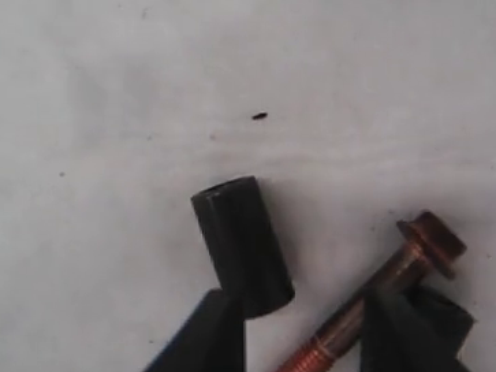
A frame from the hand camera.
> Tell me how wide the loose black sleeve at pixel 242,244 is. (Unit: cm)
1.7
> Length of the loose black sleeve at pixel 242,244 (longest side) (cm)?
3.3
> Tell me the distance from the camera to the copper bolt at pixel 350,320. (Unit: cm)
17.1
